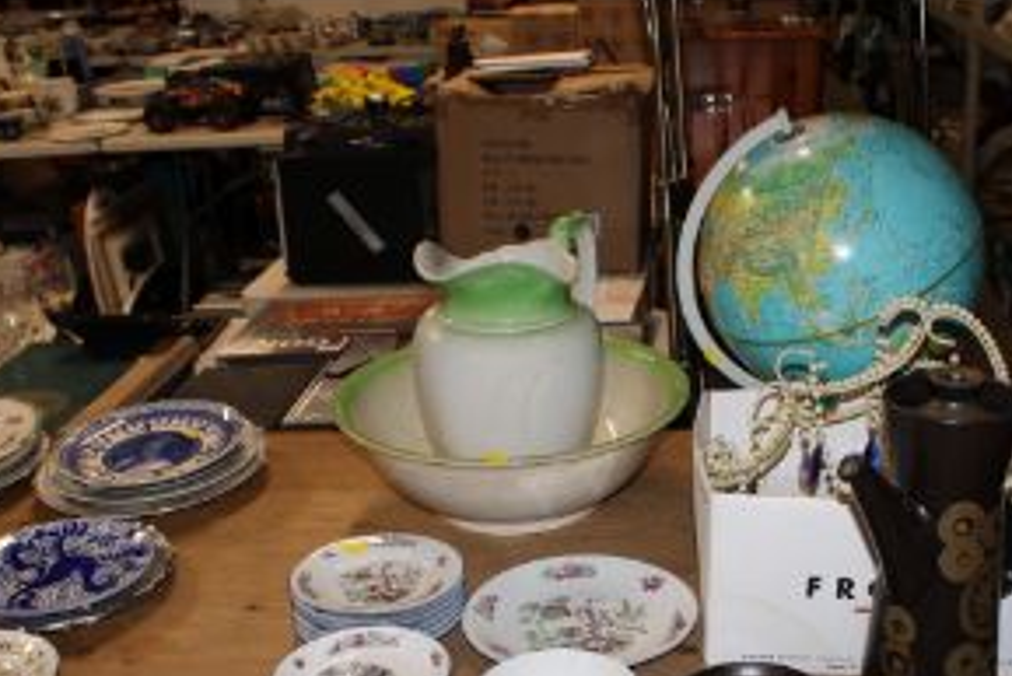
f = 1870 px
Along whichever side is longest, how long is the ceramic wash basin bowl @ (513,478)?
35cm
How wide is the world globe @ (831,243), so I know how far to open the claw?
28cm
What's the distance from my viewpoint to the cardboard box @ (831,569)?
168cm
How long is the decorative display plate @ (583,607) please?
22cm
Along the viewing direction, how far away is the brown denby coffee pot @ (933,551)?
150cm
